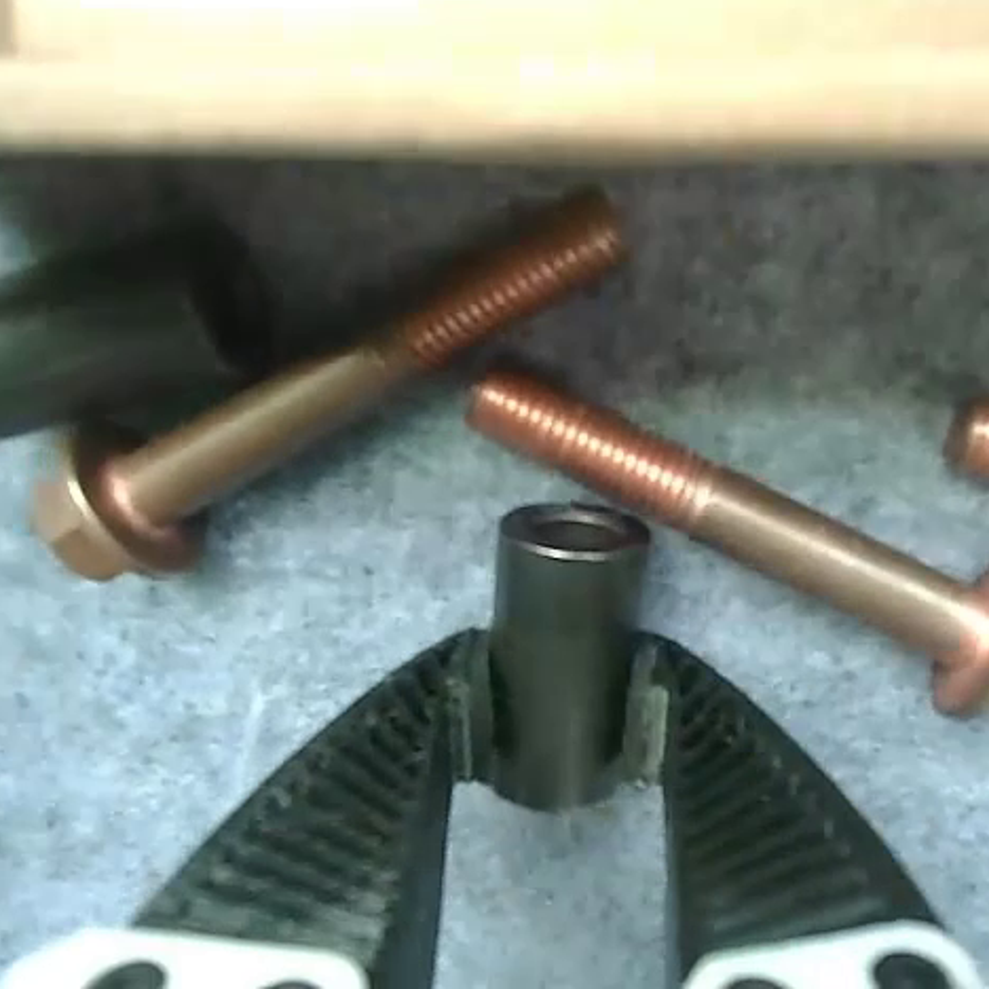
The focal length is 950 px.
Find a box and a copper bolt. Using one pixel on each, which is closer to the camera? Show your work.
Box: pixel (440, 68), depth ~ 5.8 cm
Copper bolt: pixel (119, 504), depth ~ 11.0 cm
Comparison: 5.8 < 11.0
Answer: box
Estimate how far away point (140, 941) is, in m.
0.073
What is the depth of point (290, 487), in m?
0.123
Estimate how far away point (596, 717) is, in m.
0.111
